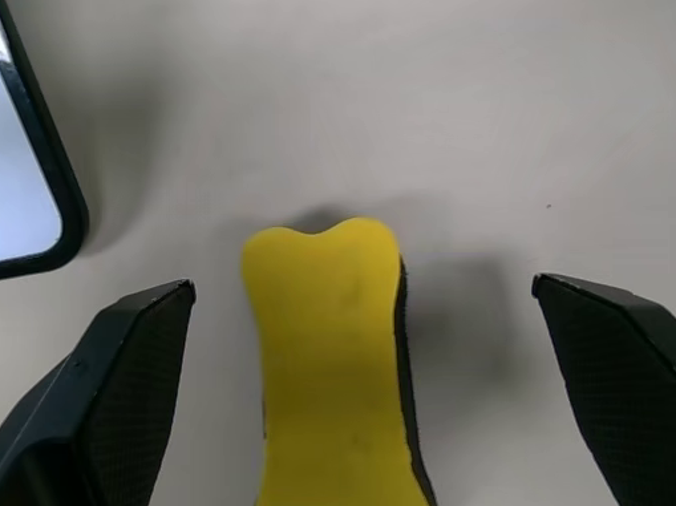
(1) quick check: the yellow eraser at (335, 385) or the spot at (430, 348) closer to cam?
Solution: yellow eraser at (335, 385)
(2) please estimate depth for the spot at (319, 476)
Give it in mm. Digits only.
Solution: 95
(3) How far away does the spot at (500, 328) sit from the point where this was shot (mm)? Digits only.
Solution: 118
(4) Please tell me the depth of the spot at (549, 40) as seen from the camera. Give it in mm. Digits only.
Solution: 110
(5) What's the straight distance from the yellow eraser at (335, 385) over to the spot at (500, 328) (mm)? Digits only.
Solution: 42
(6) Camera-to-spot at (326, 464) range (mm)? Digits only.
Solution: 96
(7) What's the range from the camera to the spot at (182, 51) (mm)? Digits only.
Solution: 110
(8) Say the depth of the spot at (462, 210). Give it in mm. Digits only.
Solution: 116
